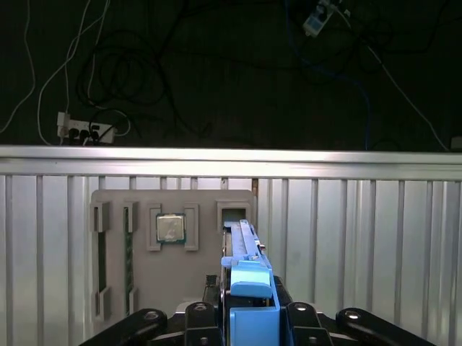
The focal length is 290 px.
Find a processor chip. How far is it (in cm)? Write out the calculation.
Location: (170, 228)
Edge pixels: (170, 213), (170, 242)
Size in the image = 242 - 213 = 29 px
Actual size ≈ 3.6 cm
Distance = focal length × actual size / size in the image = 290 × 3.6 / 29 = 36.0 cm
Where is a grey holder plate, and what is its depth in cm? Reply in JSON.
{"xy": [137, 289], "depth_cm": 36.3}
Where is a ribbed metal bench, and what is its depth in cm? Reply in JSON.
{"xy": [361, 230], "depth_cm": 38.4}
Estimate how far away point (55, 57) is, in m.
1.168
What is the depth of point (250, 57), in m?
1.200
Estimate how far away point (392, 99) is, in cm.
123.6
